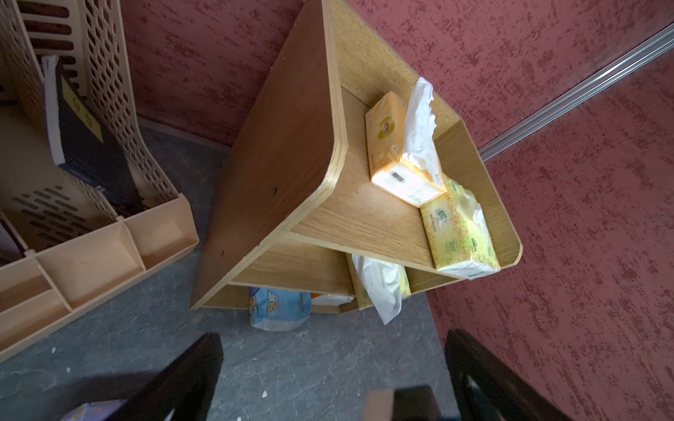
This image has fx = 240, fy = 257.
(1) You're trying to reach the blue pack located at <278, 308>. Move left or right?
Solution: Left.
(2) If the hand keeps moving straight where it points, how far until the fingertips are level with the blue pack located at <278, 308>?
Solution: 24.2 cm.
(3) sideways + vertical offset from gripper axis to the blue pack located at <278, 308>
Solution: Left 10.1 cm and down 25.5 cm.
